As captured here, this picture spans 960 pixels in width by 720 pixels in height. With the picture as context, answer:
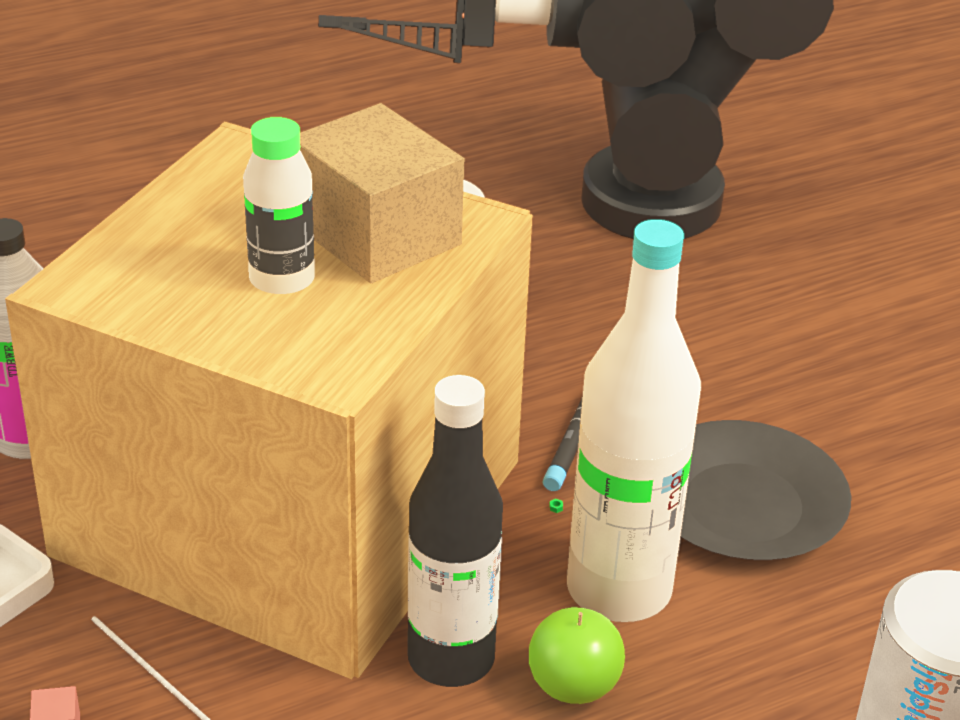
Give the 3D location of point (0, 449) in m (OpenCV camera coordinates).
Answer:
(-0.368, 0.069, 1.351)

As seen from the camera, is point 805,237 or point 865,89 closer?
point 805,237

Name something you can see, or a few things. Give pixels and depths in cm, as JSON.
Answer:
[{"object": "plate", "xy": [761, 492], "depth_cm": 133.8}]

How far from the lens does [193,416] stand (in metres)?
1.105

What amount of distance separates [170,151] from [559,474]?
59.8 cm

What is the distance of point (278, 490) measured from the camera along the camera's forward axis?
1.108m

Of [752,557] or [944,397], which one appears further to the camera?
[944,397]

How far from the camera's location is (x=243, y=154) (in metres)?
1.276

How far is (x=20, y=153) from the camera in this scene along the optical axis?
169.9 centimetres

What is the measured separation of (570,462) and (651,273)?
0.303m

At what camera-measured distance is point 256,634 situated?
1203 mm

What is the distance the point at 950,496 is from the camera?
4.421ft

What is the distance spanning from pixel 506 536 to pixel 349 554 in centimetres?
21.2

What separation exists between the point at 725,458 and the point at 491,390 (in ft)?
0.720

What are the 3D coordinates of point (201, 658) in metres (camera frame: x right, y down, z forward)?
(-0.189, 0.202, 1.192)

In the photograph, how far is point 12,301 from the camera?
112.4cm

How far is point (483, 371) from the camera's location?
122.8 cm

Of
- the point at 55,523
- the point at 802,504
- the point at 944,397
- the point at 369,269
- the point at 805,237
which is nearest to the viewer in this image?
the point at 369,269
